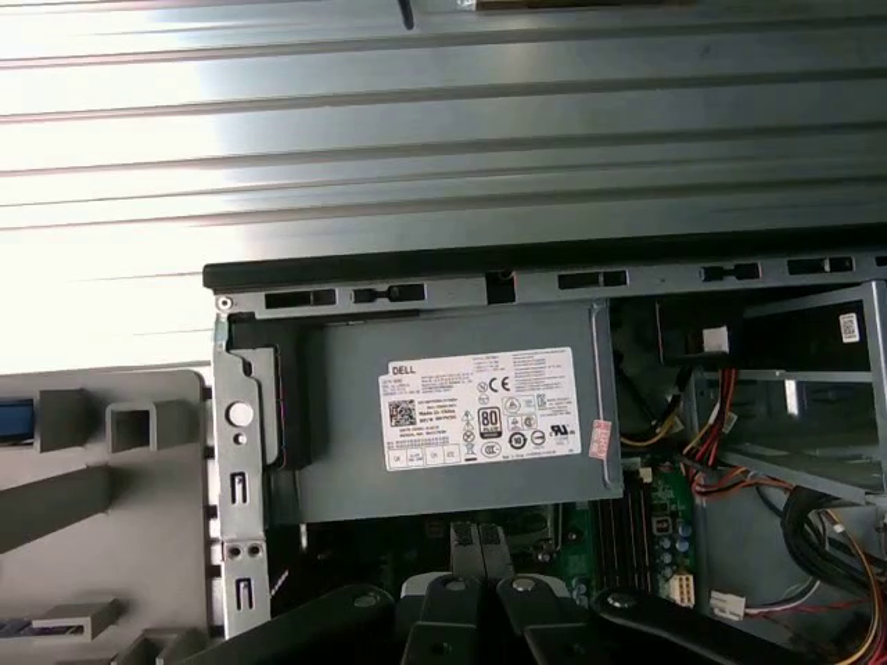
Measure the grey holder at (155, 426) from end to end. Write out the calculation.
Actual size ≈ 5.4 cm
Edge pixels: (105, 427), (195, 424)
Size in the image = √((195 − 105)² + (427 − 424)²) = 90 px
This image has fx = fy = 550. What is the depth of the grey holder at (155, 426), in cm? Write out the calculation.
Depth = focal length × actual size ÷ size in the image = 550 × 5.4 ÷ 90 = 33.0 cm
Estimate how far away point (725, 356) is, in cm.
22.2
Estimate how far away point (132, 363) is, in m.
0.371
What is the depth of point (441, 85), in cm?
38.7
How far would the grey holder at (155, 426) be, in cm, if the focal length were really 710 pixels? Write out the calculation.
Depth = focal length × actual size ÷ size in the image = 710 × 5.4 ÷ 90 = 42.6 cm
